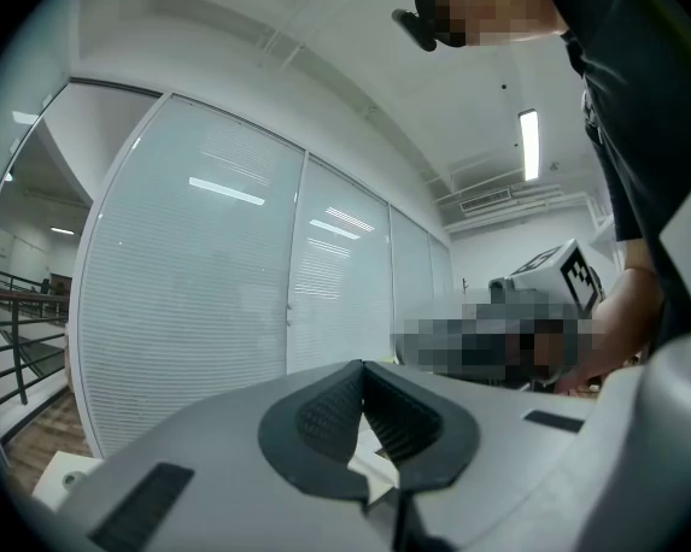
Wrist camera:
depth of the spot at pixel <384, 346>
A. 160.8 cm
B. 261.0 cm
A.
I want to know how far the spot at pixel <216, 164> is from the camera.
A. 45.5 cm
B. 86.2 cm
B.
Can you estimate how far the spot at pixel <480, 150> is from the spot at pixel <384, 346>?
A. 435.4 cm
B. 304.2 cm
B.
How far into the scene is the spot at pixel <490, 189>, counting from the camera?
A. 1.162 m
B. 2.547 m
B.
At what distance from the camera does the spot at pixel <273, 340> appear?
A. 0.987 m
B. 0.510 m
A.
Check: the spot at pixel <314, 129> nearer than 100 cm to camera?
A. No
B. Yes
A.
